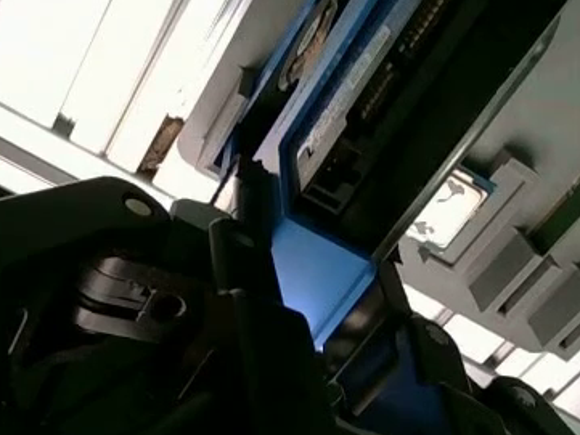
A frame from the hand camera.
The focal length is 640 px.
**Which is more close to camera, the point at (233, 289) or the point at (220, 126)?**
The point at (233, 289)

**From the camera, how far is the point at (571, 158) in cm?**
About 27.5 cm

**How far does the camera sit from the point at (423, 357) in cm?**
About 11.0 cm

**The point at (371, 217) vs the point at (222, 18): is the first one farther from the camera?**
No

**Give the depth of the point at (254, 238) relative to the camera. Report lengths in cm.**
About 11.7 cm

**How far are the point at (222, 18) and the point at (571, 158) from each other in cm?**
About 15.6 cm

